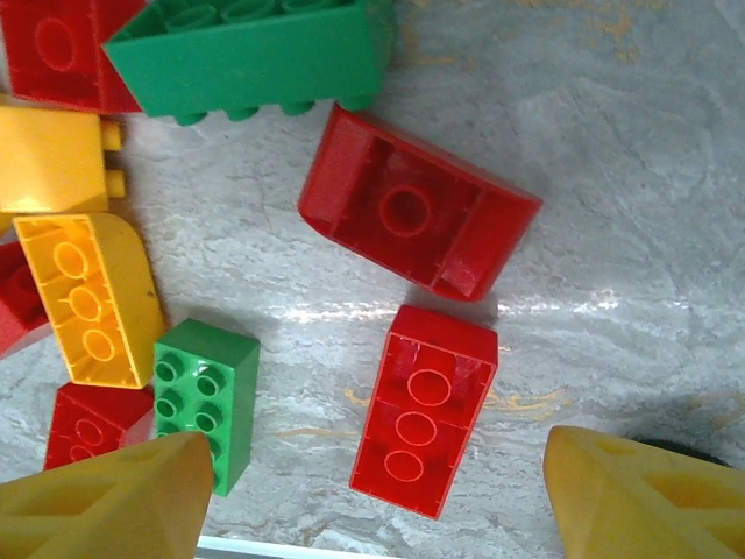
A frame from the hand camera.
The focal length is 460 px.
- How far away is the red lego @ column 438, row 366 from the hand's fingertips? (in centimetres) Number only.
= 4.5
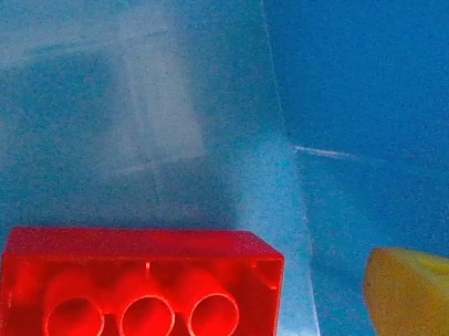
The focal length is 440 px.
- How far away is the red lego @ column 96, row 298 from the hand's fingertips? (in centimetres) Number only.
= 2.1
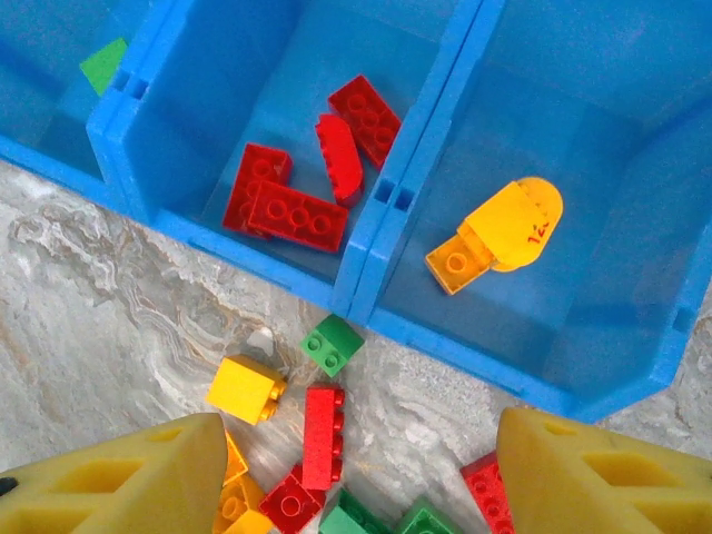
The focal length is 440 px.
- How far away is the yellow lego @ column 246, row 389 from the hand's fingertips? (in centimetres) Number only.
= 21.2
